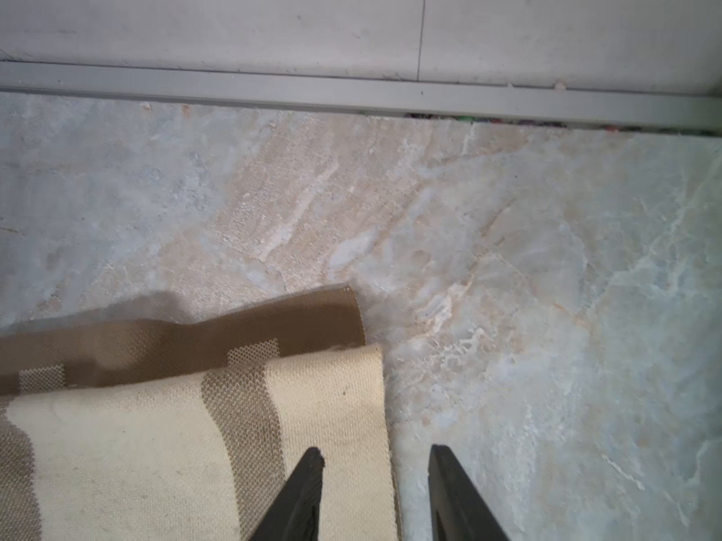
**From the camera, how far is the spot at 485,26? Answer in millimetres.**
167 millimetres.

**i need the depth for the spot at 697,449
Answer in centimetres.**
The spot at 697,449 sits about 15.4 centimetres away.

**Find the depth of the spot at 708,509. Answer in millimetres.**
It's about 150 millimetres away.

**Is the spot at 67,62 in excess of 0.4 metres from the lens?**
No.

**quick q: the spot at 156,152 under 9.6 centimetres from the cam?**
No.

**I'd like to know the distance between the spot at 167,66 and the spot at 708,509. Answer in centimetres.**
It's about 42.5 centimetres.

